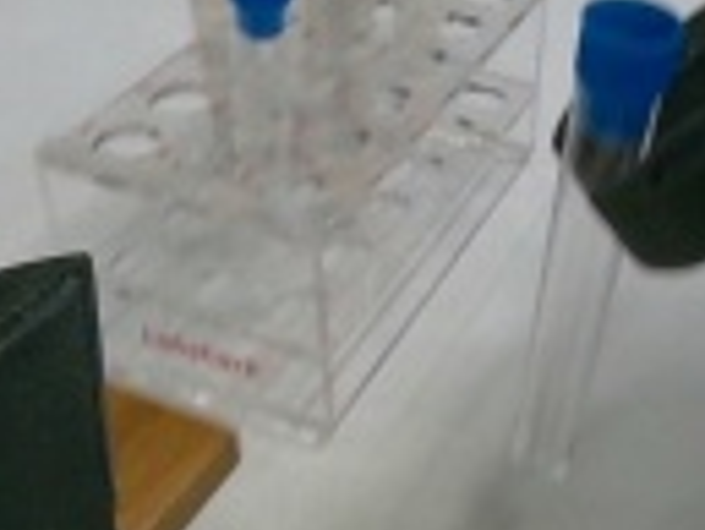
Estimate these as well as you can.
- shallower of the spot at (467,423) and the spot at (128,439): spot at (128,439)
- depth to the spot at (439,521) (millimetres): 303
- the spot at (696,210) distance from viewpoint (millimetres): 190
